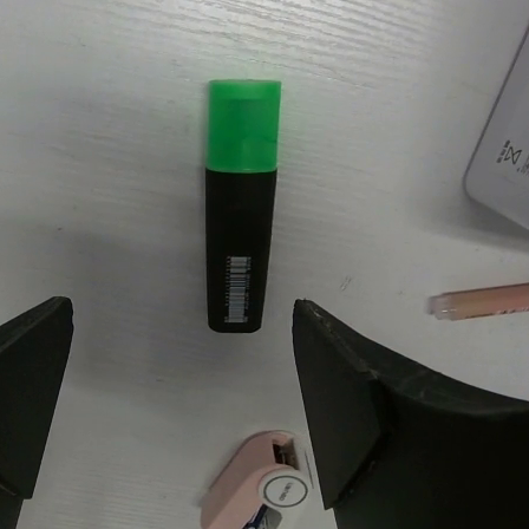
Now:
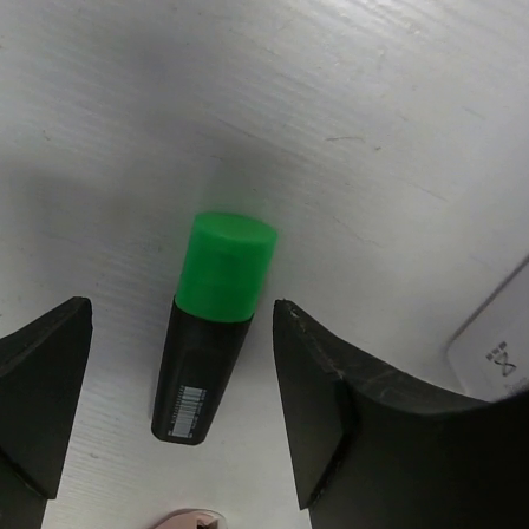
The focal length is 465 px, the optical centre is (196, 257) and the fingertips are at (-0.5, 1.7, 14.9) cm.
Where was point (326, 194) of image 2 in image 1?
[317, 46]
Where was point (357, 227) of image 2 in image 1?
[350, 73]
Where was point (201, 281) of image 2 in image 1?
[225, 139]
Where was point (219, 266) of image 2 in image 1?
[237, 117]
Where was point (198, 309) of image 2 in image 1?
[228, 165]
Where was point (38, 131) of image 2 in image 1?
[75, 39]
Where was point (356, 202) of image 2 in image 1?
[344, 51]
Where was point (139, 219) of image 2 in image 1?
[165, 104]
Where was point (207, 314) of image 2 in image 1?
[236, 168]
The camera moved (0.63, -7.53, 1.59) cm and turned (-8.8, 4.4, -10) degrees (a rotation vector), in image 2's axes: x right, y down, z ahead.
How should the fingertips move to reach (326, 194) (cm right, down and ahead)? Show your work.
In image 1: (317, 46)
Lens distortion: small
With the camera's turn undone = (317, 46) rotated by (8.8, -4.4, 10) degrees = (331, -18)
Parallax in y = -18 - 194 = -212 px
Pixels from centre = -18 - 257 = -275 px
Depth = (focal length * move down - pixels from centre * move ahead) / parallax = (465 * (-7.53) - (-275) * 1.59) / (-212) = (-3501.45 - (-437.25)) / (-212) = -3064.2 / (-212) = 14.5 cm
Right of the camera = (x - centre x) * depth / focal length = (326 - 196) * 14.5 / 465 = 4.1 cm
Down from the camera = (y - centre y) * depth / focal length = (194 - 257) * 14.5 / 465 = -2.0 cm
Offset = (right, down, depth) - fingertips = (4.1, -2.0, 14.5) - (-0.5, 1.7, 14.9) = (4.6, -3.7, -0.4) cm
If I closed now, would that point be between the fingertips? no
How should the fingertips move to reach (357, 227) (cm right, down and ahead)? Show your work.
In image 1: (350, 73)
Lens distortion: small
With the camera's turn undone = (350, 73) rotated by (8.8, -4.4, 10) degrees = (358, 20)
Parallax in y = 20 - 227 = -207 px
Pixels from centre = 20 - 257 = -237 px
Depth = (focal length * move down - pixels from centre * move ahead) / parallax = (465 * (-7.53) - (-237) * 1.59) / (-207) = (-3501.45 - (-376.83)) / (-207) = -3124.62 / (-207) = 15.1 cm
Right of the camera = (x - centre x) * depth / focal length = (357 - 196) * 15.1 / 465 = 5.2 cm
Down from the camera = (y - centre y) * depth / focal length = (227 - 257) * 15.1 / 465 = -1.0 cm
Offset = (right, down, depth) - fingertips = (5.2, -1.0, 15.1) - (-0.5, 1.7, 14.9) = (5.7, -2.7, 0.2) cm
If I closed now, would that point be between the fingertips? no
